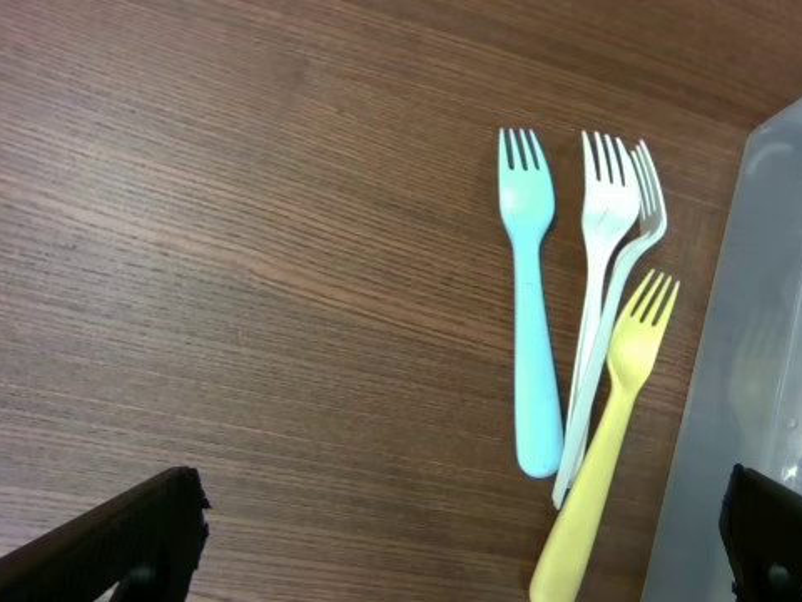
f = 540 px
Suppose the planner mirrors the frame horizontally. Which side, left or right, holds the pale blue fork at x=525, y=184?
=> Left
To grab the white fork at x=652, y=216 from the side while staying clear of the pale blue fork at x=525, y=184, approach from its left or right side, camera's view?
=> Right
Turned upside down, would this picture show the yellow fork at x=644, y=315 on the gripper's right?
=> No
A graduated filter darkens the photo progressively toward its top edge. Which of the yellow fork at x=644, y=315 or the pale blue fork at x=525, y=184 gets darkened more?
=> The pale blue fork
Pulling the white fork at x=652, y=216 toward the side edge of the photo it's closest to: right or left?
=> Right
Suppose the picture is drawn on a screen starting at its bottom row. Which shows up first, the white fork at x=652, y=216 or the yellow fork at x=644, y=315?
=> The yellow fork
